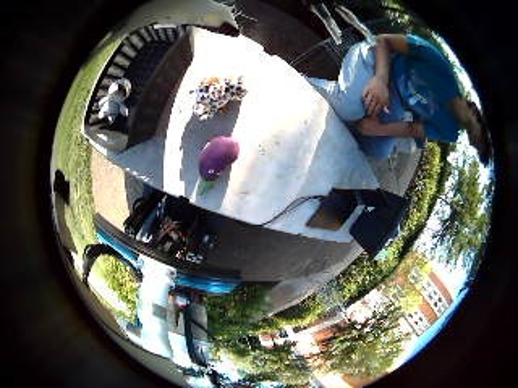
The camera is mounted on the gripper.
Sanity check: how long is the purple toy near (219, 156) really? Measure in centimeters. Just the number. 12.5
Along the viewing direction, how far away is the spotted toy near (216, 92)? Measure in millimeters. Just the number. 231
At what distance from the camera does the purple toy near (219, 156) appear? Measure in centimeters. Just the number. 28.4
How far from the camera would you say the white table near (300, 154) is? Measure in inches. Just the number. 17.5
